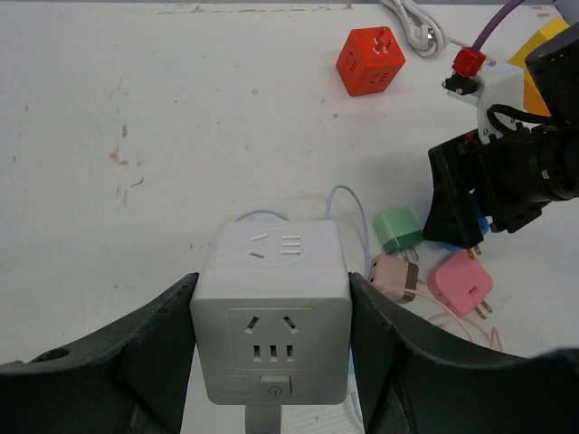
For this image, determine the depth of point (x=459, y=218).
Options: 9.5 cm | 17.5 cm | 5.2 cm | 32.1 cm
32.1 cm
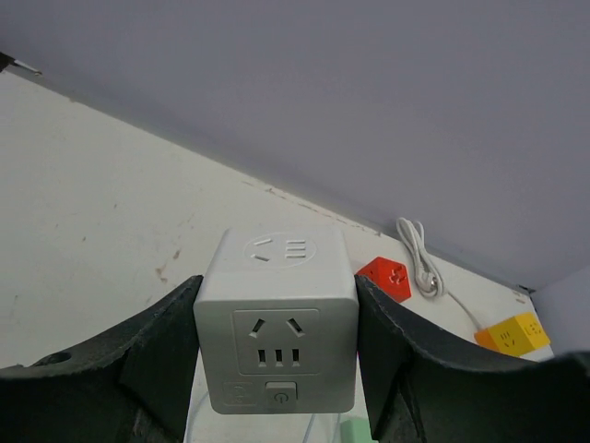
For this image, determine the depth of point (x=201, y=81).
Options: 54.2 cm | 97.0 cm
54.2 cm
